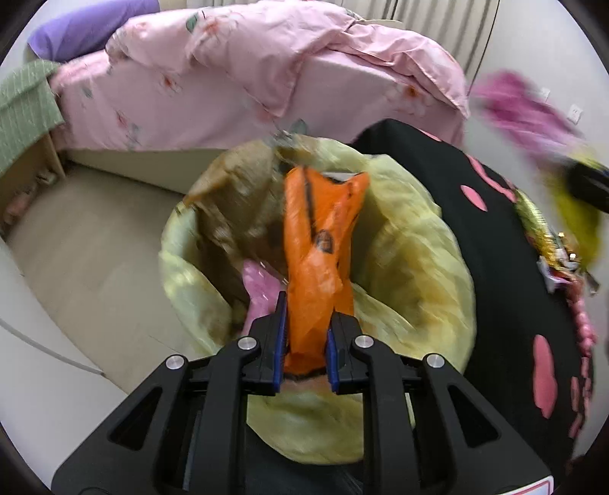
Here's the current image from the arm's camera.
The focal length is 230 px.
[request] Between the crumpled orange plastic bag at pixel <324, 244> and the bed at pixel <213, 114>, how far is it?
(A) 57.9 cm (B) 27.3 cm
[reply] A
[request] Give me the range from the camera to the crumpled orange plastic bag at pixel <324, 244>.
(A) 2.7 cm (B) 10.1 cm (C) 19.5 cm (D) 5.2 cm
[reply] B
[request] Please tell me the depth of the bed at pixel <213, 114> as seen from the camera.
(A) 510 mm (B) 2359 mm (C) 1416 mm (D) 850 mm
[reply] A
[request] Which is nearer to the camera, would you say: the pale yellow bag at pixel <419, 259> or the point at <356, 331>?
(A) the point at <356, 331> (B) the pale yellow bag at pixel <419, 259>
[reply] A
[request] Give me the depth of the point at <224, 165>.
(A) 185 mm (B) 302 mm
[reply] A
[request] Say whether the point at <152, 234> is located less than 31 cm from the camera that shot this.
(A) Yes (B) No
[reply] B
